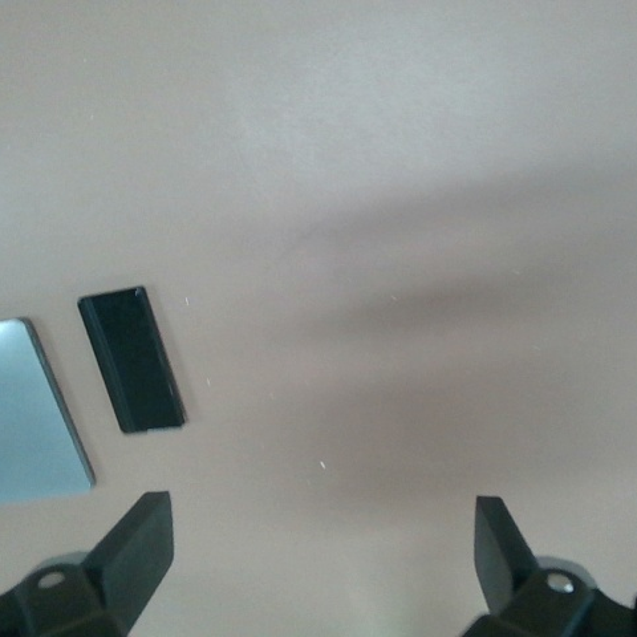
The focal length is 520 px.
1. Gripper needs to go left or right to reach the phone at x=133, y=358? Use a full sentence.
To reach the phone at x=133, y=358, the hand has to go left.
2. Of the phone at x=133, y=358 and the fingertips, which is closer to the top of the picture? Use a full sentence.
The phone at x=133, y=358 is closer to the top edge than the fingertips.
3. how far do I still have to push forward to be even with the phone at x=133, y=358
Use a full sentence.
Only counting the approach direction, the phone at x=133, y=358 is forward of the fingertip plane by 37.4 centimeters.
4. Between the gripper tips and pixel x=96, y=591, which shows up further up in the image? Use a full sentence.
In the image, the gripper tips appear further up.
